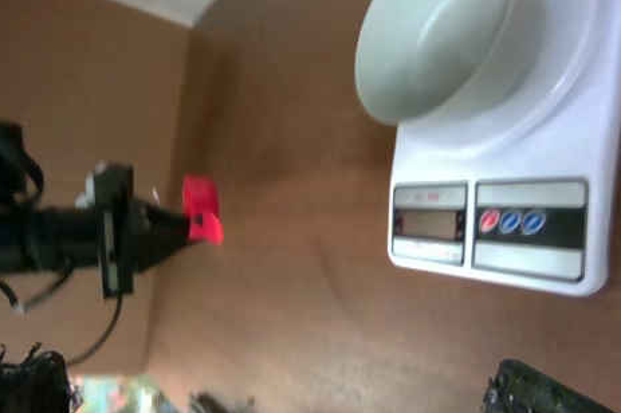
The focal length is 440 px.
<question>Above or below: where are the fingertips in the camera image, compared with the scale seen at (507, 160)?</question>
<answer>In the camera image, the fingertips are below the scale seen at (507, 160).</answer>
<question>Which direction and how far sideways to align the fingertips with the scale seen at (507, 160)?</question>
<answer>5.3 in right, roughly.</answer>
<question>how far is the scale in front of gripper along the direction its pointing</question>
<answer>Around 7.3 in forward.</answer>
